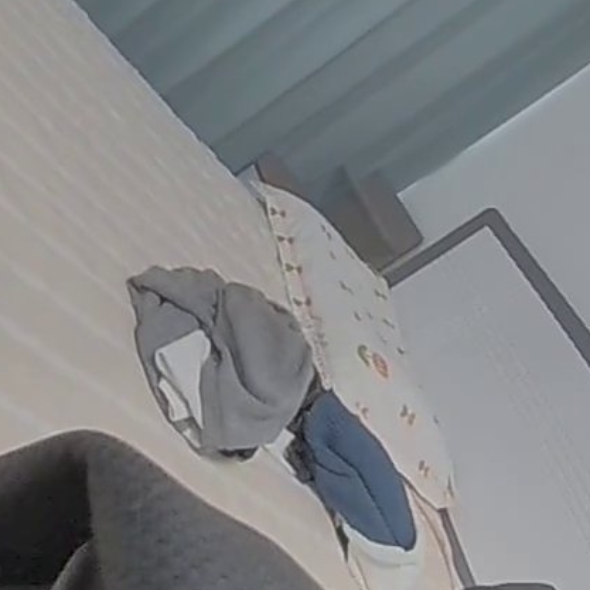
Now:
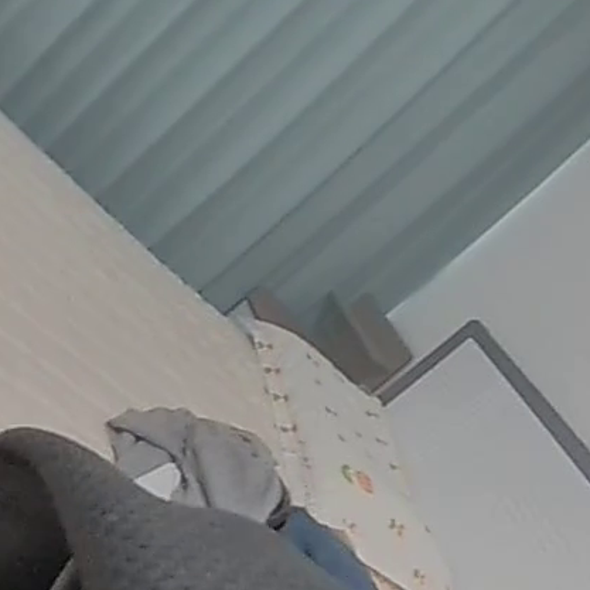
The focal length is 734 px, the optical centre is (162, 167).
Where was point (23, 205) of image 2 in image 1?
[38, 35]
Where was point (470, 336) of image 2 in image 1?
[486, 224]
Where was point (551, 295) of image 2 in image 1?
[573, 191]
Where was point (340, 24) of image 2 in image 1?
out of view
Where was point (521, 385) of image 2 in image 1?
[537, 279]
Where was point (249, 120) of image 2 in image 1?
out of view
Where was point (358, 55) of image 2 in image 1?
out of view
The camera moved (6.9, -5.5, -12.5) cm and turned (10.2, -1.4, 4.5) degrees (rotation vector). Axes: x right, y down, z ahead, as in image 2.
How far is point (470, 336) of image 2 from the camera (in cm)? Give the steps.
In image 1: (486, 224)
Lens distortion: too large to triangulate
Depth ≈ 182.1 cm
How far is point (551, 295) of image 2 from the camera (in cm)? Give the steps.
In image 1: (573, 191)
Lens distortion: too large to triangulate
Depth ≈ 174.2 cm
